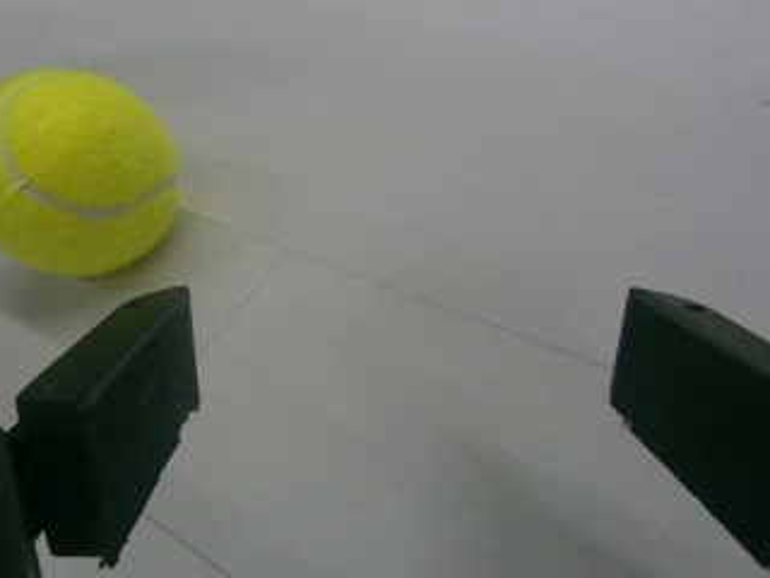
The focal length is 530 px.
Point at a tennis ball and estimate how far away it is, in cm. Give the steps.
Pixel: (63, 152)
Edges: (64, 71), (64, 273)
Size in the image = 273 - 71 = 202 px
Physical size: about 6.2 cm
Depth = focal length * physical size / size in the image = 530 * 6.2 / 202 = 16.3 cm
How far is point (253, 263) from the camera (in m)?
0.187
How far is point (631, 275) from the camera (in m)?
0.165
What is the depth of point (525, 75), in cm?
24.8
